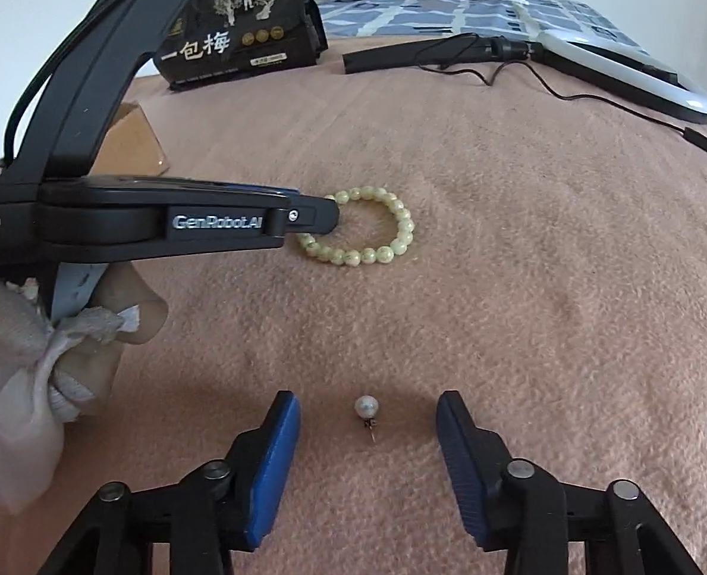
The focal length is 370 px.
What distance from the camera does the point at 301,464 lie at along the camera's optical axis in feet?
0.383

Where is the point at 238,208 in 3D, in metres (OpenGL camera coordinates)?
(-0.036, 0.025, -0.108)

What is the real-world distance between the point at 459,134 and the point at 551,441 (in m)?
0.202

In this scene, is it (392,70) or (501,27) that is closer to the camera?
(392,70)

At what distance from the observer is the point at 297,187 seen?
21.5 cm

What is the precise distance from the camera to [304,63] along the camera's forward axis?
0.380 meters

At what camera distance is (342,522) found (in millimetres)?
102

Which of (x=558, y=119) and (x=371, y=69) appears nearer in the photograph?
(x=558, y=119)

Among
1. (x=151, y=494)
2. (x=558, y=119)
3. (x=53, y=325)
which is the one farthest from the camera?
(x=558, y=119)

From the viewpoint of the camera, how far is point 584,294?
5.43 inches

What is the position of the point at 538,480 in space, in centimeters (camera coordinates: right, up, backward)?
(4.1, -4.3, -6.6)

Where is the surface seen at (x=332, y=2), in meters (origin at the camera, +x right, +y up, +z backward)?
(-0.071, 0.816, -0.815)

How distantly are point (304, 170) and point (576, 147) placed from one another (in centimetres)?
18.8

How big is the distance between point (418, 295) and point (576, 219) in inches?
3.90

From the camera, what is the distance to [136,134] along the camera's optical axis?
229mm

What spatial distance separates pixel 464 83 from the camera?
0.951 feet

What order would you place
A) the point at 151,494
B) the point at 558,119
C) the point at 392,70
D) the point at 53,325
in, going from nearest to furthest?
the point at 151,494, the point at 53,325, the point at 558,119, the point at 392,70

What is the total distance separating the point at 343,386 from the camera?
13.3 cm

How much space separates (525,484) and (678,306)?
0.446 ft

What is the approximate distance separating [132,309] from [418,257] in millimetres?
123

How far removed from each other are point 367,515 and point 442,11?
0.855m

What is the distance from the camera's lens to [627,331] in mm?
123

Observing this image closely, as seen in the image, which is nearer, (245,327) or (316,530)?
(316,530)
